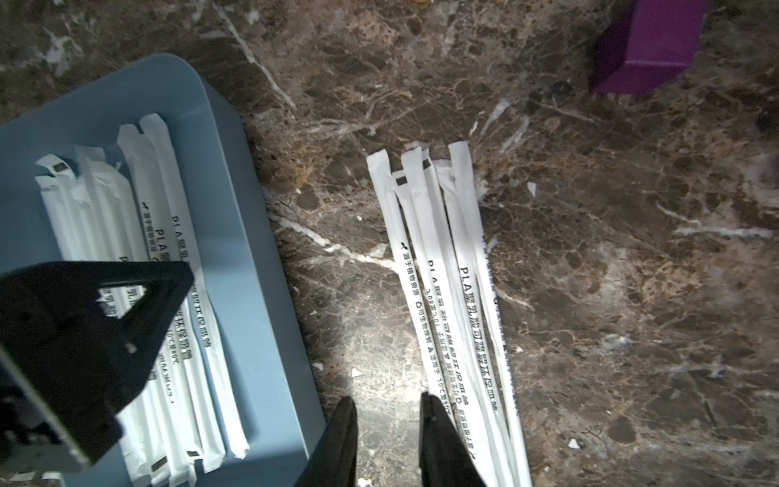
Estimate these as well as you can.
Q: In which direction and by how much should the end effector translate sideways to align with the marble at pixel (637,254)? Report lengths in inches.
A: 5.9 in right
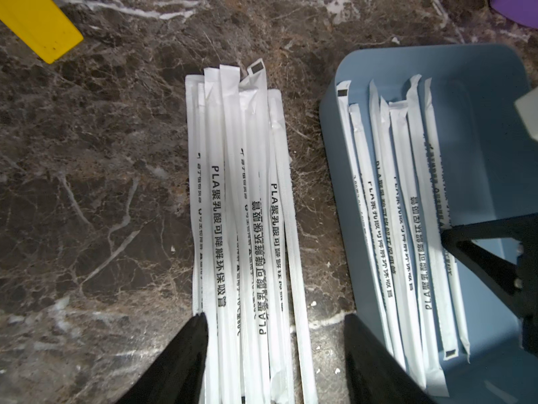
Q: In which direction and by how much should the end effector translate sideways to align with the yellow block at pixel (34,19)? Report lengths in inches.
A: 5.7 in left
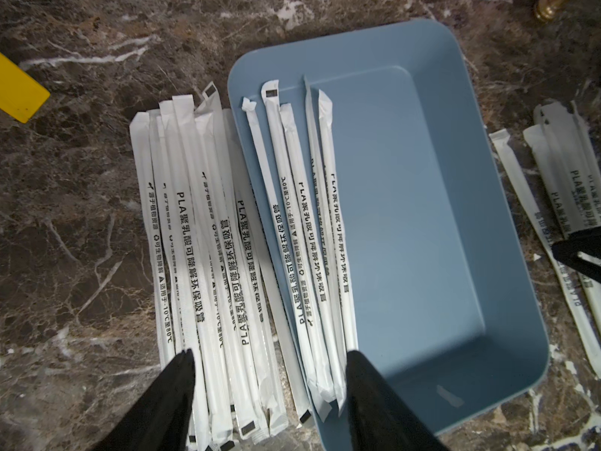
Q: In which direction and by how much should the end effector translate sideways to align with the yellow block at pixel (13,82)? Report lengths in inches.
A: 6.9 in left
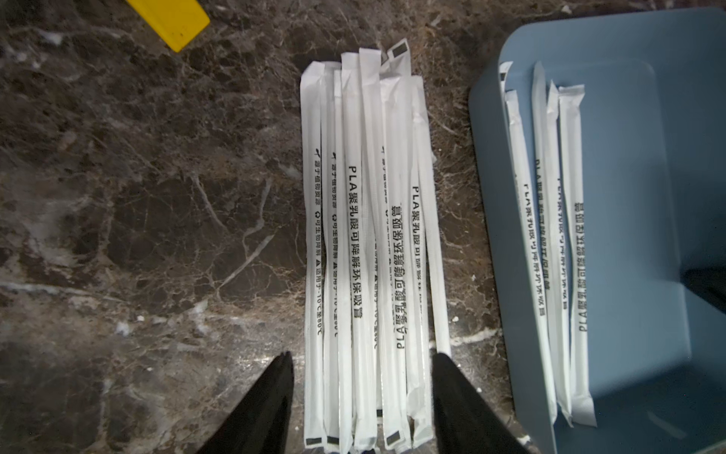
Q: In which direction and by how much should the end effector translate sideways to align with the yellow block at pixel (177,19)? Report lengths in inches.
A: 4.1 in left
